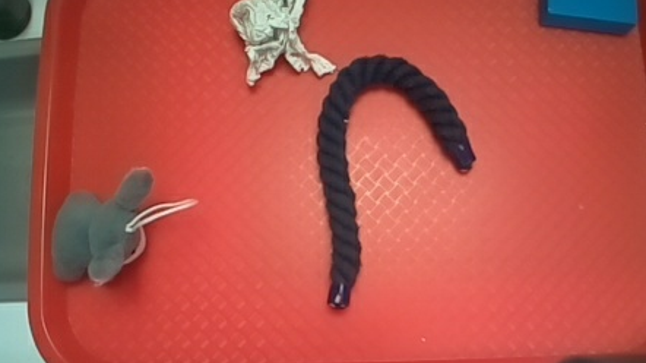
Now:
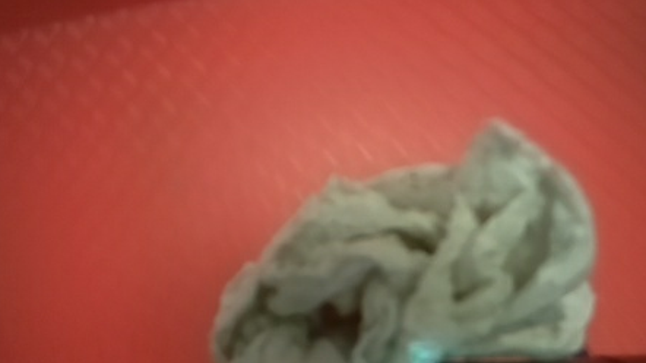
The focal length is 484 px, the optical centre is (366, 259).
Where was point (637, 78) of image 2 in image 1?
[512, 15]
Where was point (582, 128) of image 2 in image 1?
[478, 36]
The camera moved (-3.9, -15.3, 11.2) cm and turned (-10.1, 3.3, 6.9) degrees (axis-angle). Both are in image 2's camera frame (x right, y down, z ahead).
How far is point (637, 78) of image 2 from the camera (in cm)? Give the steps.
Match in image 1: (512, 15)
Lens distortion: too large to triangulate
Depth by eye ≈ 16.1 cm
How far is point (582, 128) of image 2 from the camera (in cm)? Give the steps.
Match in image 1: (478, 36)
Lens distortion: small
Corrected for the turn = (478, 36) rotated by (10.1, -3.3, -6.9) degrees = (424, -86)
Disparity in y = -86 − 128 = -214 px
Pixels from centre = -86 − 259 = -345 px
Depth = (focal length × move down − pixels from centre × move ahead) / disparity = (484 × (-15.3) − (-345) × 11.2) / (-214) = (-7405.2 − (-3864)) / (-214) = -3541.2 / (-214) = 16.5 cm
